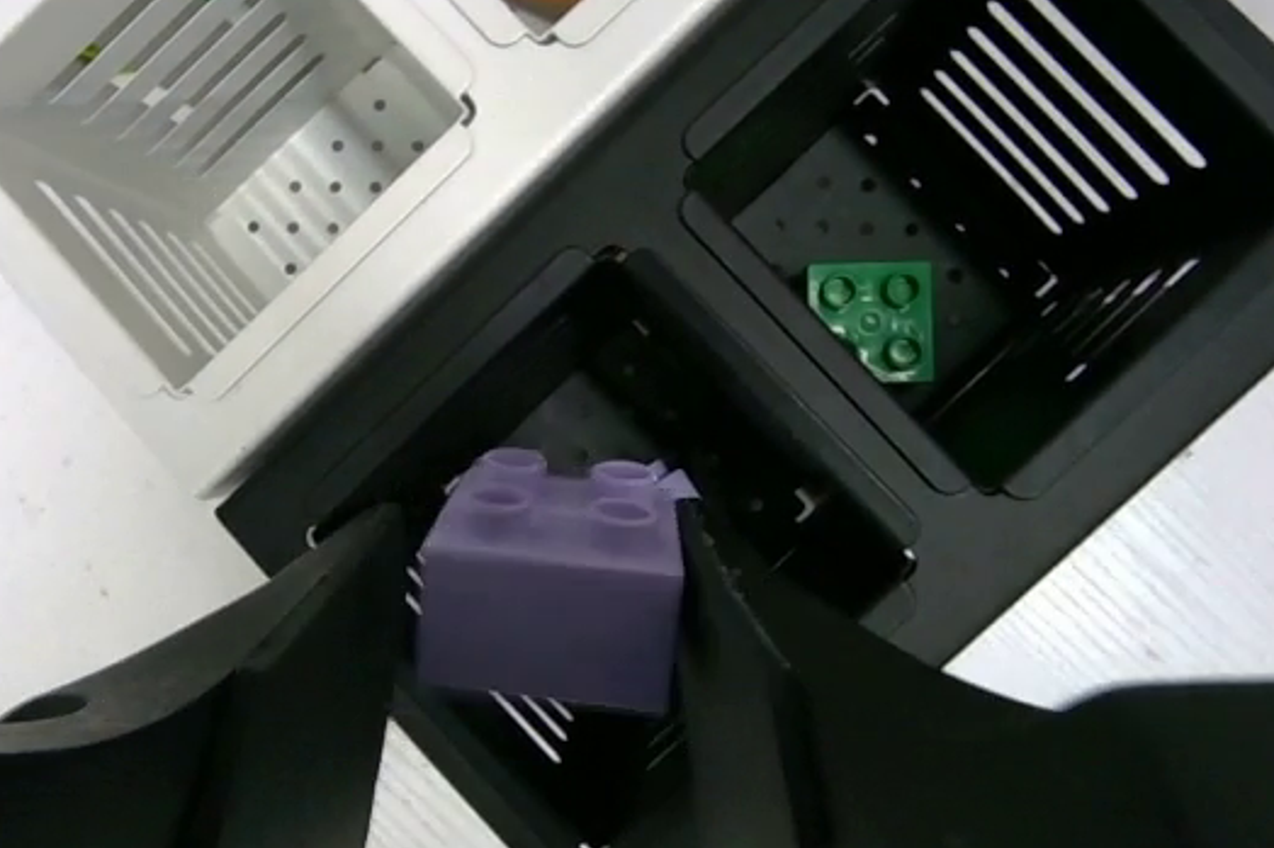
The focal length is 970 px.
Input: Would carrying the lavender brick located at (553, 574) to the green brick located at (871, 304) move it farther from the camera or closer to the camera?
Output: farther
Input: Which direction, right or left, would a robot push the lavender brick located at (553, 574) to get it to the green brick located at (871, 304)?
Output: right
Input: Is the width of the lavender brick located at (553, 574) smaller than 0.014 m?
Output: no
Input: Compared to the lavender brick located at (553, 574), which way vertically is the green brick located at (871, 304) in the image, down or up?
Output: up
